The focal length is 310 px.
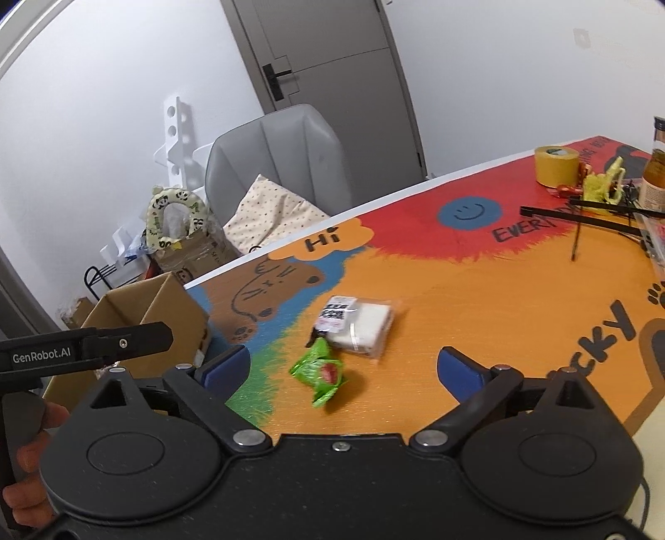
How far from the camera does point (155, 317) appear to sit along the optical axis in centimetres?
26.9

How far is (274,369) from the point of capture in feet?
0.987

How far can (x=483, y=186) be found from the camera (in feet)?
1.506

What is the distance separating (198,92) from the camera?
56.48 inches

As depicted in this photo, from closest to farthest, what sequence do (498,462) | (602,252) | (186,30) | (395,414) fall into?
(498,462) < (395,414) < (602,252) < (186,30)

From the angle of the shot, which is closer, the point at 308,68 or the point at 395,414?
the point at 395,414

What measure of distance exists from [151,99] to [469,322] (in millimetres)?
1975

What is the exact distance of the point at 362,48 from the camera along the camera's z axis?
58.63 inches

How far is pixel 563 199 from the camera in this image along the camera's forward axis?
1.204ft

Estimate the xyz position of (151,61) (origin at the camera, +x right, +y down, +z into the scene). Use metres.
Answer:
(-1.105, -1.244, 1.232)

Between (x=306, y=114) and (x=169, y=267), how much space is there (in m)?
1.265

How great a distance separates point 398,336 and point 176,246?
1.640 metres

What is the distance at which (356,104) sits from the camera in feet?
5.533

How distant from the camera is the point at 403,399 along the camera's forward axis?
0.234 meters

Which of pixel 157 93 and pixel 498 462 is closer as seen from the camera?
pixel 498 462

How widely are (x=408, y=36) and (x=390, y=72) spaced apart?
0.314m

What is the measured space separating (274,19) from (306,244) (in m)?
1.652

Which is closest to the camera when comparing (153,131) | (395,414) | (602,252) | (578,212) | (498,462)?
(498,462)

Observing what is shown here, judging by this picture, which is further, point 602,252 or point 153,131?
point 153,131

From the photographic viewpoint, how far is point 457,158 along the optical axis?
1.498 metres

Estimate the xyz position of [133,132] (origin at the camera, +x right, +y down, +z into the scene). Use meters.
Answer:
(-1.267, -0.866, 1.431)

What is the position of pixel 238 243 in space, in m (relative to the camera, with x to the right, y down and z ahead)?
(-0.322, -0.097, 0.940)

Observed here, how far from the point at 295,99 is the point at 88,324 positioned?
1.693 meters
